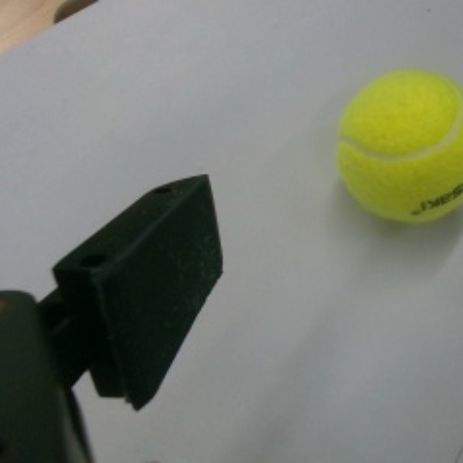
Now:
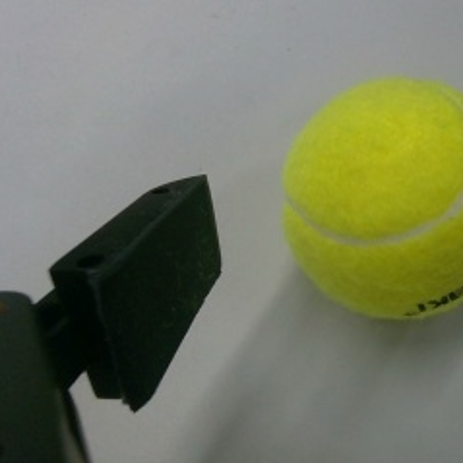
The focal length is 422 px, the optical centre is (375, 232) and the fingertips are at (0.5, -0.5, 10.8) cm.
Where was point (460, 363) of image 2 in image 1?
[441, 271]
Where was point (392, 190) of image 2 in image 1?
[410, 128]
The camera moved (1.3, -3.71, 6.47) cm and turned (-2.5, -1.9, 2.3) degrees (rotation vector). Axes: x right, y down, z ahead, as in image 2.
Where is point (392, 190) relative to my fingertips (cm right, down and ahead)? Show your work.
Match in image 1: (410, 128)
Lens distortion: small
Corrected for the turn = (410, 128) rotated by (2.5, 1.9, -2.3) degrees = (420, 106)
Parallax in y = 106 - 190 = -84 px
Pixels from centre = 106 - 232 = -126 px
Depth = (focal length · move down - pixels from centre · move ahead) / parallax = (422 · (-3.71) - (-126) · 6.47) / (-84) = (-1565.62 - (-815.22)) / (-84) = -750.4 / (-84) = 8.9 cm
Right of the camera = (x - centre x) · depth / focal length = (392 - 375) · 8.9 / 422 = 0.4 cm
Down from the camera = (y - centre y) · depth / focal length = (190 - 232) · 8.9 / 422 = -0.9 cm
Offset = (right, down, depth) - fingertips = (0.4, -0.9, 8.9) - (0.5, -0.5, 10.8) = (-0.1, -0.4, -1.9) cm
Between the fingers? yes
